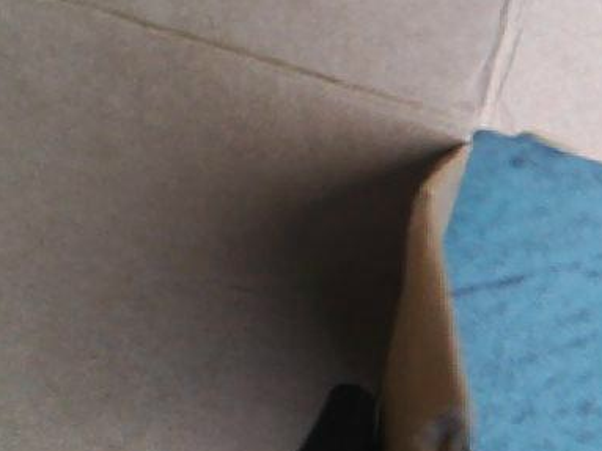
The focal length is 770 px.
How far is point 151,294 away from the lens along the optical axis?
0.163 m

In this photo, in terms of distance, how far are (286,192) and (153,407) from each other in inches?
2.17

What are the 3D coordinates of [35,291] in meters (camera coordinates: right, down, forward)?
(-0.053, 0.013, 0.162)

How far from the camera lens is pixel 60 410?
16.9 centimetres

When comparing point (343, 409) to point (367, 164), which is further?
point (367, 164)

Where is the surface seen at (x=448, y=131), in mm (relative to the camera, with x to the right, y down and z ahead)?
(30, -19, 156)

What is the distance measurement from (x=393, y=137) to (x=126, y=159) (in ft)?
0.173

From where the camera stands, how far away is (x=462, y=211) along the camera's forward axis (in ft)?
0.522

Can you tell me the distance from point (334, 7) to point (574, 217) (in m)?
0.067

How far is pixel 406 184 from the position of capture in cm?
15.9

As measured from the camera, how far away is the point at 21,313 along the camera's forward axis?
16.3 centimetres

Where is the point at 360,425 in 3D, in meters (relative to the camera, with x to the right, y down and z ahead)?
(0.008, 0.027, 0.103)

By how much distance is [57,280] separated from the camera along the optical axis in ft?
0.531

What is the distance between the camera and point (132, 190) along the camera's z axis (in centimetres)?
15.8

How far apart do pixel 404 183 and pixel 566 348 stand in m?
0.054

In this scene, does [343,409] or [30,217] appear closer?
[343,409]

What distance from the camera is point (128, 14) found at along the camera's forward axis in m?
0.149

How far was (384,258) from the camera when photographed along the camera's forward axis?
0.163m

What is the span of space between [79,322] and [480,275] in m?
0.084
